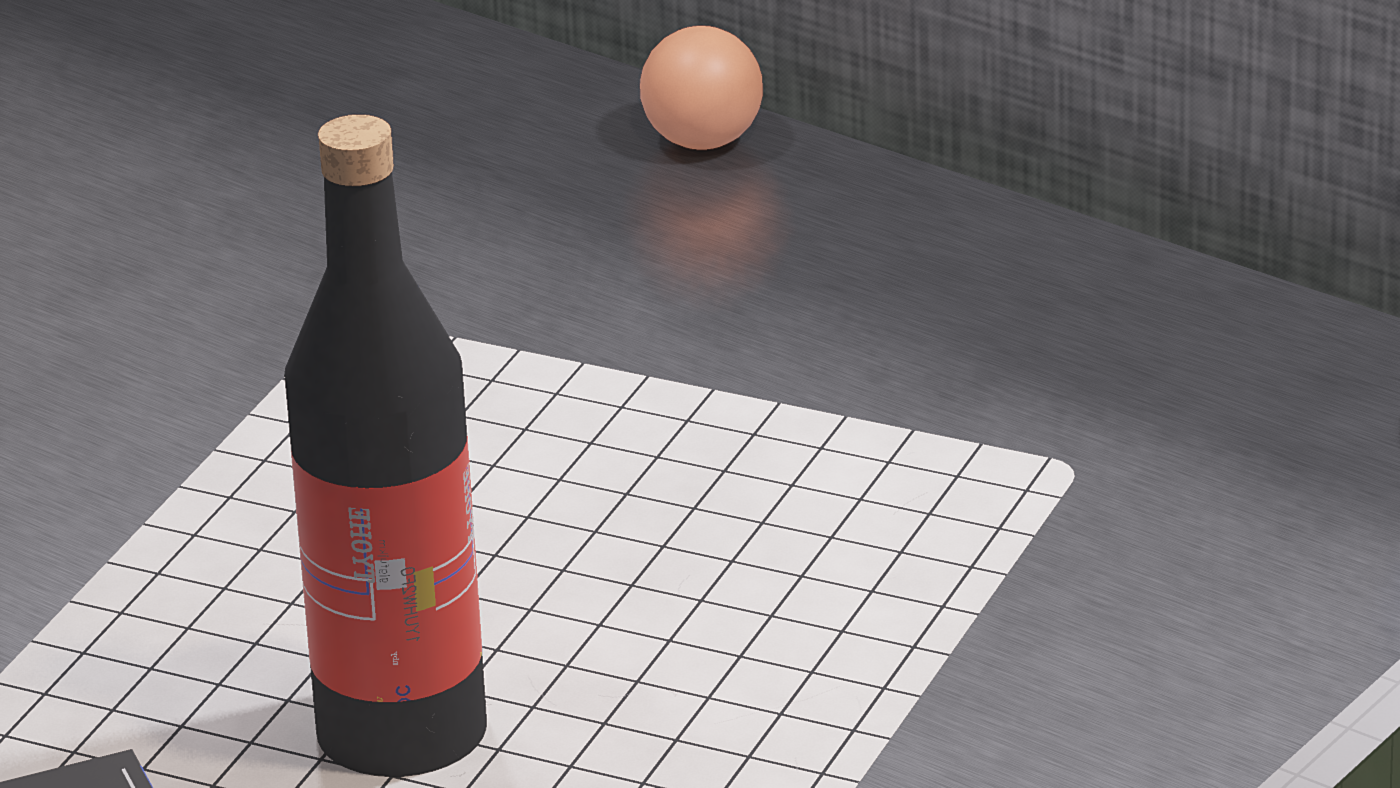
### please estimate depth for pixel <142, 477>
Around 8.6 feet.

### please estimate depth for the ball at <701, 87>
Around 9.3 feet.

### please estimate depth for the bottle at <382, 488>
Around 7.6 feet.

### please estimate depth for pixel <402, 241>
Around 9.2 feet.

### please estimate depth for pixel <271, 386>
Around 8.8 feet.

### please estimate depth for pixel <496, 177>
Around 9.4 feet.

